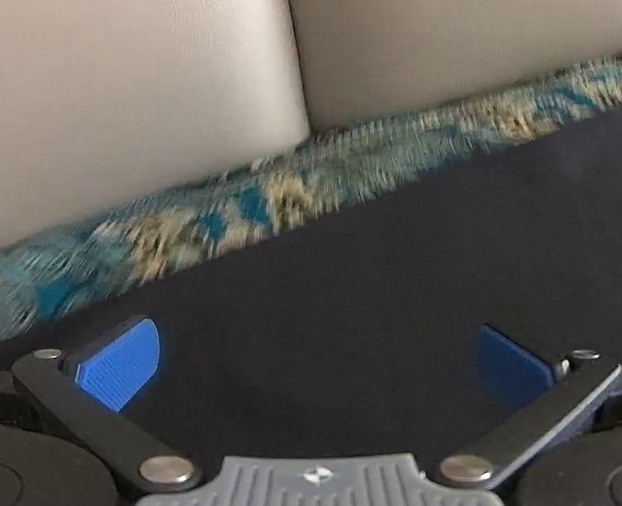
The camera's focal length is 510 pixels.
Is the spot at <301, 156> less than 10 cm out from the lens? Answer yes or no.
no
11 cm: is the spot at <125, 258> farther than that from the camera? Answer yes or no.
yes
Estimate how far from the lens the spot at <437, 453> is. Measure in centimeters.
18.3 cm.
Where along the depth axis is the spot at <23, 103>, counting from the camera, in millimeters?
The spot at <23, 103> sits about 249 mm away.
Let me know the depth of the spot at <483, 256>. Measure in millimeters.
Its depth is about 231 mm.
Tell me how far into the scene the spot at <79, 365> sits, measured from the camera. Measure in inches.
Around 3.7 in.
